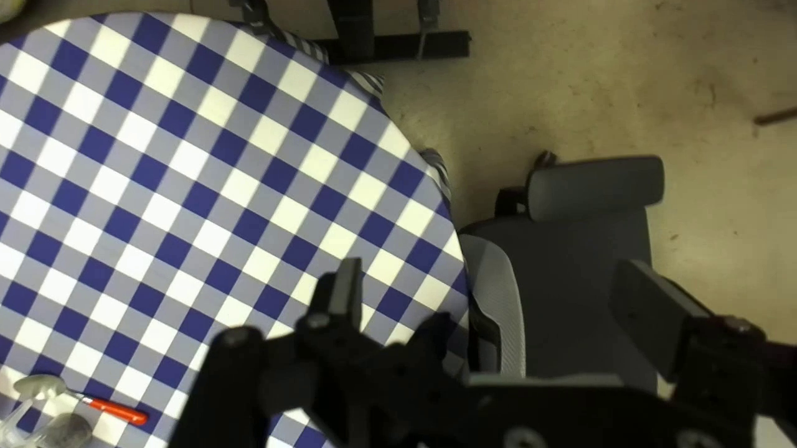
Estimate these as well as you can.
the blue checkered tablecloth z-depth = 0.657 m
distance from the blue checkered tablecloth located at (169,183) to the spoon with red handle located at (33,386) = 0.363 m
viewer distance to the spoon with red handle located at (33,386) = 0.673 m
